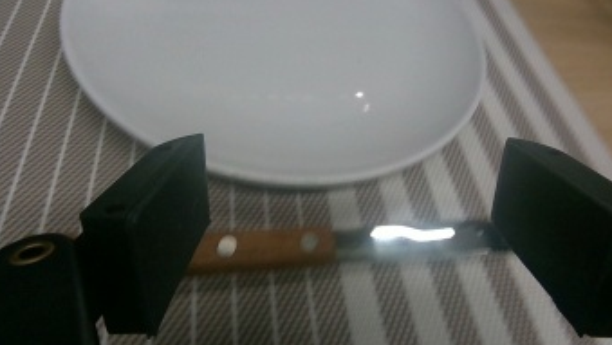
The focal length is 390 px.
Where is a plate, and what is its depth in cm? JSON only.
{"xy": [271, 47], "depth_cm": 20.2}
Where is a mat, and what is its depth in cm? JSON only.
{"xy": [15, 156], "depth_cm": 14.8}
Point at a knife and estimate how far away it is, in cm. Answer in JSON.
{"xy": [340, 244], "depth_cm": 14.4}
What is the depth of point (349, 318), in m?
0.13
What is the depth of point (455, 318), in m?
0.14
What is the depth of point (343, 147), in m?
0.16
